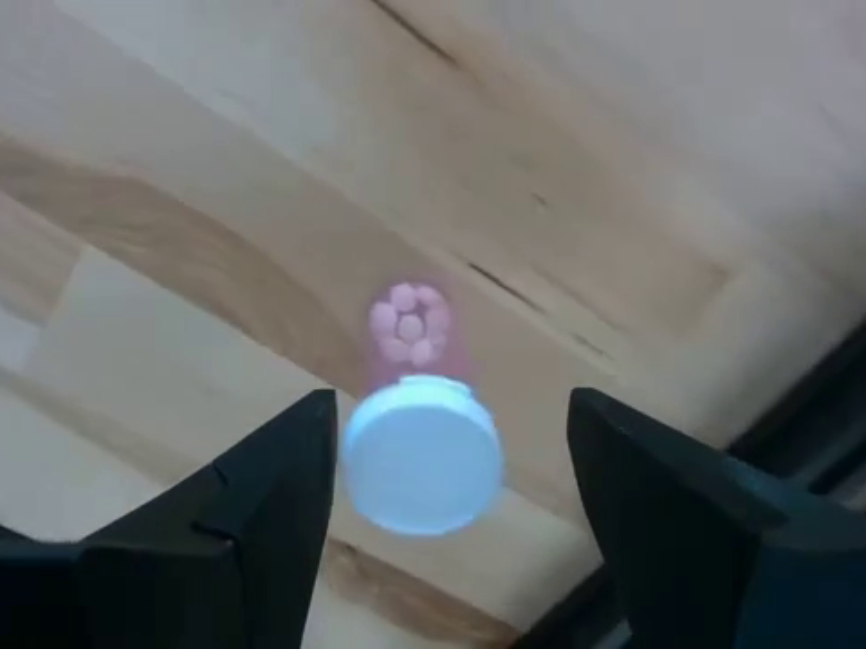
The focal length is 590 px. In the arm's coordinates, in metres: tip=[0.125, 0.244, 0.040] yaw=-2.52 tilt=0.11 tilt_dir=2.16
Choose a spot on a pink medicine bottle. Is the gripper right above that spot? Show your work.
Pink medicine bottle: at (417, 390)
Spot straight below the gripper: (468, 420)
Offset right in the image ≈ -0.010 m
Offset up in the image ≈ 0.006 m
Image right, in the arm's axes = (cos(yaw), sin(yaw)) = (cos(-2.52), sin(-2.52)) = (-0.813, -0.582)
Image up, in the arm's axes = (-sin(yaw), cos(yaw)) = (0.582, -0.813)
Move = offset right * image right + offset up * image up = -0.010 * (-0.813, -0.582) + 0.006 * (0.582, -0.813) = (0.012, 0.001) m
Goal = tip + move = (0.125, 0.244) + (0.012, 0.001) = (0.137, 0.245) m
Length of the move = sqrt(0.012^2 + 0.001^2) = 0.012 m
Lined up (within 0.02 m)? 0.012 < 0.02, so yes
